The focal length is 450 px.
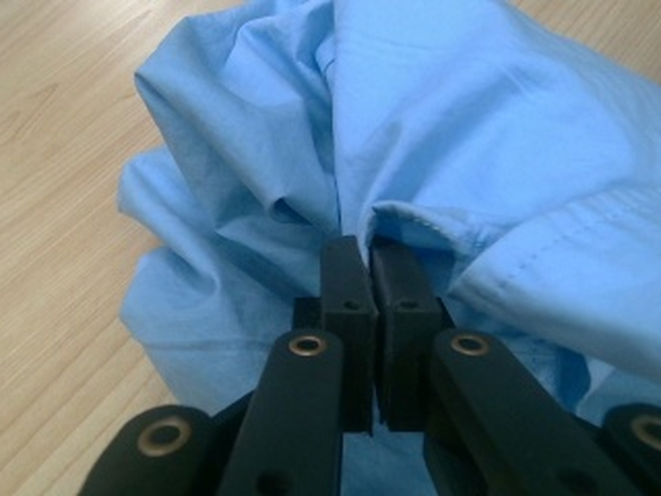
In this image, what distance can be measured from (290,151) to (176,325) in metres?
0.068

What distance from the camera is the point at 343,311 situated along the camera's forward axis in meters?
0.079

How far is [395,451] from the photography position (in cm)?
11.5

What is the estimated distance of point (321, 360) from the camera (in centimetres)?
6.8

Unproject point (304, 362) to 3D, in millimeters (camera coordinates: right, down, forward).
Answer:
(-4, 17, 68)

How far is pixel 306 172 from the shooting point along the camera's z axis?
0.139m

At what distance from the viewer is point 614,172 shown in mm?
96

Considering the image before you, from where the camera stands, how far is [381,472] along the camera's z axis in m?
0.114

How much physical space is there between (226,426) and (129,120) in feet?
0.667

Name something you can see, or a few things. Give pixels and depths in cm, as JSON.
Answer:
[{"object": "blue cloth", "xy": [457, 156], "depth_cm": 11.1}]

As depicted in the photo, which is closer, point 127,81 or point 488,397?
point 488,397

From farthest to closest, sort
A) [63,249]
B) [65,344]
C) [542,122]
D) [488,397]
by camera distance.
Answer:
[63,249]
[65,344]
[542,122]
[488,397]

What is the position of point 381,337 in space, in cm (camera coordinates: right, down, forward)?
(0.9, 1.6, 8.2)

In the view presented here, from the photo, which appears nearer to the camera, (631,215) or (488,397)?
(488,397)

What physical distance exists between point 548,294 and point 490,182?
0.031 m

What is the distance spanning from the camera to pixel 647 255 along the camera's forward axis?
84 millimetres

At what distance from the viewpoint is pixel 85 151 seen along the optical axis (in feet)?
0.710

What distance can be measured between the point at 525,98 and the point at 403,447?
92 mm
